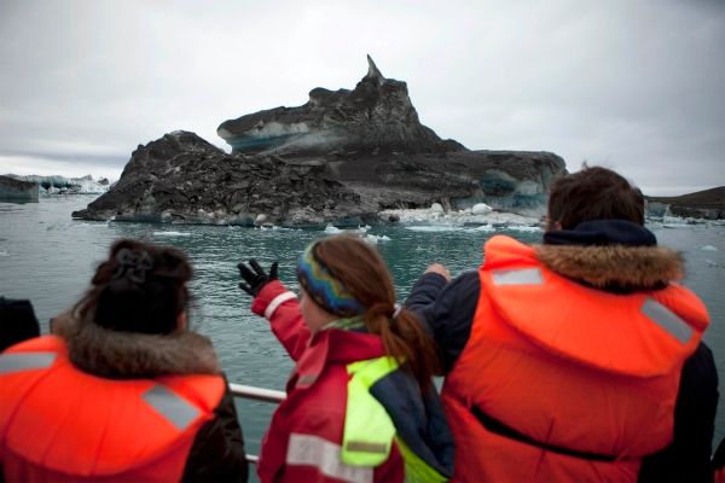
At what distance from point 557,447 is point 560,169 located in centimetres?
5576

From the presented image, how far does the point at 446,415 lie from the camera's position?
1.37m

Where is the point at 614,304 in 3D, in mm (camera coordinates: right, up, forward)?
(612, -154, 1153)

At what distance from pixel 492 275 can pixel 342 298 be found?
0.40 meters

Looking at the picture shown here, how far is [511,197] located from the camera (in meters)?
50.1

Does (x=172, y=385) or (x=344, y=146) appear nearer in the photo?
(x=172, y=385)

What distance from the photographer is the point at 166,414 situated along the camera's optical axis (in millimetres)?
1000

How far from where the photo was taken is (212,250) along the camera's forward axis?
17.8 meters

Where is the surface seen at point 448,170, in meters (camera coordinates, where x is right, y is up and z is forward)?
(9.27, 7.58, 50.94)

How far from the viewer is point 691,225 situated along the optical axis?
53.8 metres

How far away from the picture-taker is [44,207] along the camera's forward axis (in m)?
49.8

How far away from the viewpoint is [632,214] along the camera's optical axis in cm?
130

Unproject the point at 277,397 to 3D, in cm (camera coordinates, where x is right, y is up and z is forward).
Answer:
(-31, -57, 173)

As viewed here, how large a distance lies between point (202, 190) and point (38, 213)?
1513 cm

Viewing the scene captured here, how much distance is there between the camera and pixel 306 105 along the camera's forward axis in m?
61.2

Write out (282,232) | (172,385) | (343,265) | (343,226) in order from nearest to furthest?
(172,385) < (343,265) < (282,232) < (343,226)

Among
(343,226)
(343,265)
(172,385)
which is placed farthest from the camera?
(343,226)

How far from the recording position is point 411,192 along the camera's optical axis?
48.6m

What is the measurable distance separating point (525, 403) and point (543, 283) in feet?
1.00

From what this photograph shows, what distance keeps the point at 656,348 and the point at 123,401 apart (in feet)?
3.94

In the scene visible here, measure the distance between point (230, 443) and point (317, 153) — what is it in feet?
196

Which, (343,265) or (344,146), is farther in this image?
(344,146)

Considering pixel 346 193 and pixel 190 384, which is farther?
pixel 346 193
